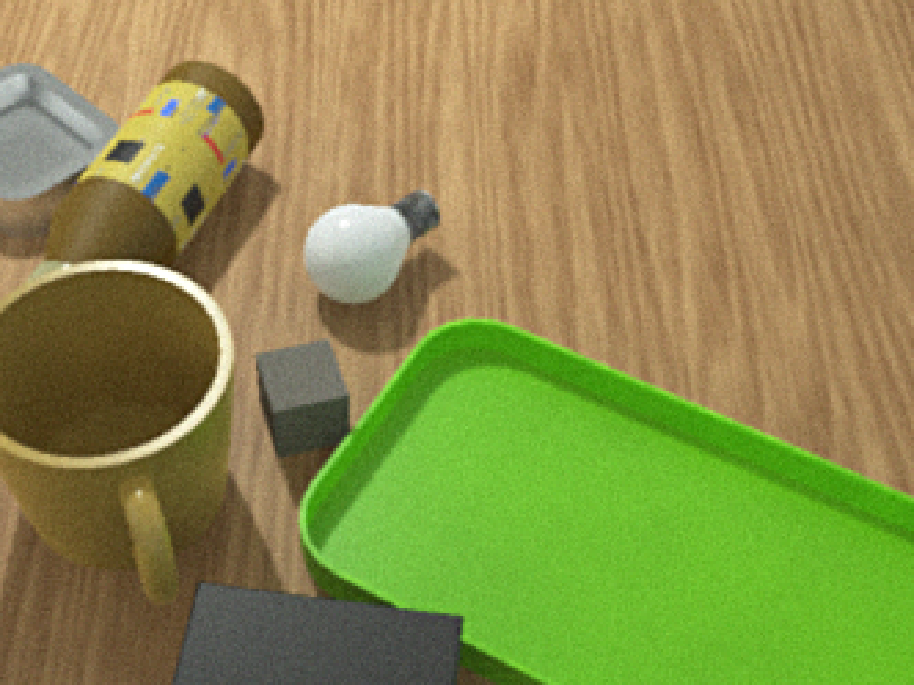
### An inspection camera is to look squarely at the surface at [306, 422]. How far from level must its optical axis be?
0°.

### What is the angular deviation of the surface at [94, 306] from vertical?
4°.

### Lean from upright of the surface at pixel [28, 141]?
90°.

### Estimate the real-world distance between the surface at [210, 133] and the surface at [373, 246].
0.08 metres.

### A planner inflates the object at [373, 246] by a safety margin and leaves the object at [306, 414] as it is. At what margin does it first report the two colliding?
0.03 metres.

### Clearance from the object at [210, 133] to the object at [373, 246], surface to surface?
0.04 metres.

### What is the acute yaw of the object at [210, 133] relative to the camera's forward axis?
17°.

